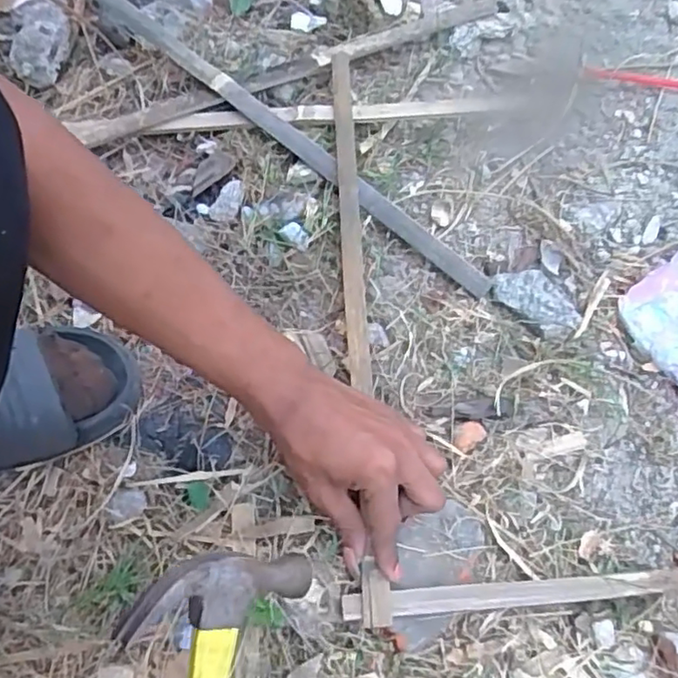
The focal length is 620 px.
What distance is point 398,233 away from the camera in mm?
544

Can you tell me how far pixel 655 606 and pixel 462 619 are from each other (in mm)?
136

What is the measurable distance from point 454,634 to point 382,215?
0.335 meters

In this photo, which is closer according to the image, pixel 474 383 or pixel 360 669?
pixel 360 669

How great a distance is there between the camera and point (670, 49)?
2.049ft

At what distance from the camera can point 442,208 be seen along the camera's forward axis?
0.555 m

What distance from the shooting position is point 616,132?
23.31 inches

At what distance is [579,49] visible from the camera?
62.8 centimetres

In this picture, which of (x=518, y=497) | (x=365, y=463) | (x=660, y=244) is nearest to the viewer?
(x=365, y=463)

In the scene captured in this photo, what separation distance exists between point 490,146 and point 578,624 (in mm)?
403

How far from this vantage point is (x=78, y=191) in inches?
11.90

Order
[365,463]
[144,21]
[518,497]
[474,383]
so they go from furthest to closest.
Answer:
[144,21] → [474,383] → [518,497] → [365,463]

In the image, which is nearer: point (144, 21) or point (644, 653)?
point (644, 653)

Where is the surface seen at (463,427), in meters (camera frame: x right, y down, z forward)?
(0.095, 0.068, 0.475)

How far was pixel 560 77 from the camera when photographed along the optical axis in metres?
0.614

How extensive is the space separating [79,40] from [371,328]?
1.546 feet

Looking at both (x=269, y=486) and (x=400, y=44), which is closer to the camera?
(x=269, y=486)

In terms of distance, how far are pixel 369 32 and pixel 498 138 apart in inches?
6.99

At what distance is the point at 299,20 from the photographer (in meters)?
0.638

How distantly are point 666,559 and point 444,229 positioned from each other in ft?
1.027

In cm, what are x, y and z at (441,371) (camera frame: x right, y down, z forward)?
(8.2, 2.6, 49.7)

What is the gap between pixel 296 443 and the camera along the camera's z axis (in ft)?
1.294

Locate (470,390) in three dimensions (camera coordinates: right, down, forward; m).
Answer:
(0.104, 0.041, 0.492)
